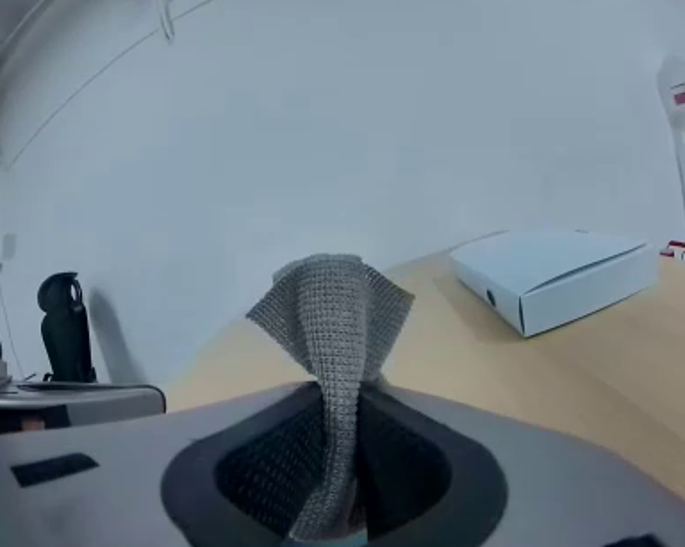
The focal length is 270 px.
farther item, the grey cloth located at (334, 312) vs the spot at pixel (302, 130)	spot at pixel (302, 130)
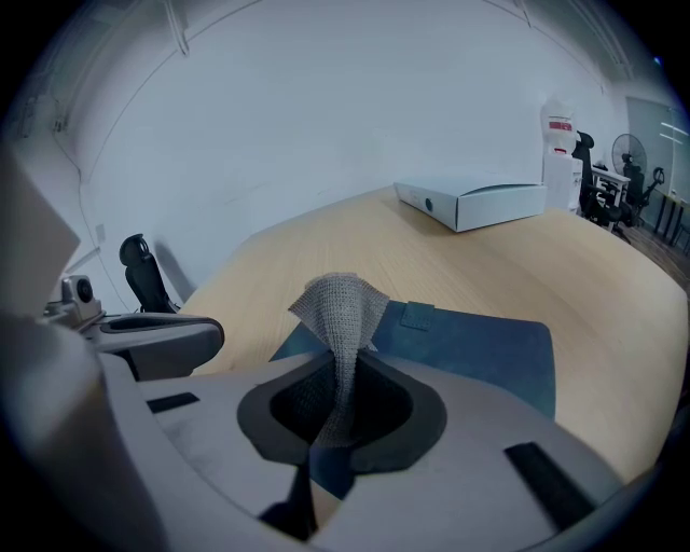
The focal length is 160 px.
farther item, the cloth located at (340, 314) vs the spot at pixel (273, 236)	spot at pixel (273, 236)
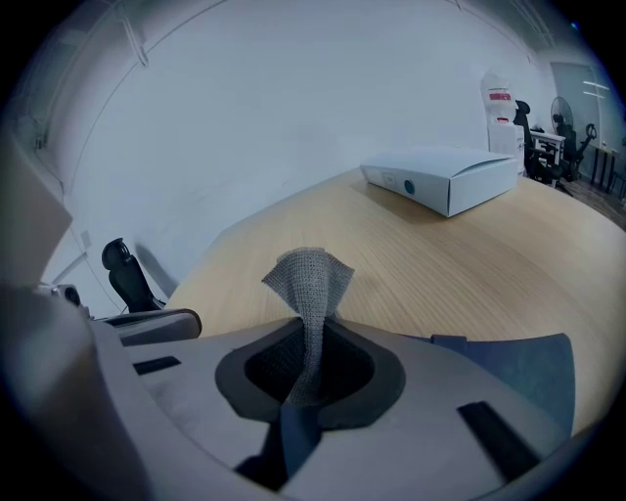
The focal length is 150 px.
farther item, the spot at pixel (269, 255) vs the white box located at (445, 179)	spot at pixel (269, 255)
